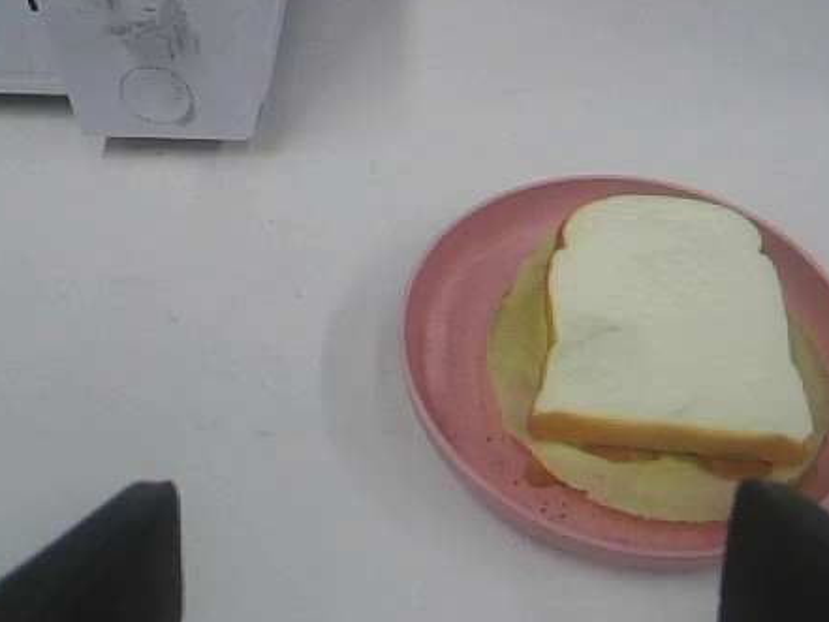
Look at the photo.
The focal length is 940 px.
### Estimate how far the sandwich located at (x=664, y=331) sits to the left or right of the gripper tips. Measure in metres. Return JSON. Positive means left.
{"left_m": -0.092}

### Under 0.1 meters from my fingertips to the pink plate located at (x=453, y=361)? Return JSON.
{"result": false}

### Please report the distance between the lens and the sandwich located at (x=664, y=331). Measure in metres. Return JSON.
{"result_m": 0.392}

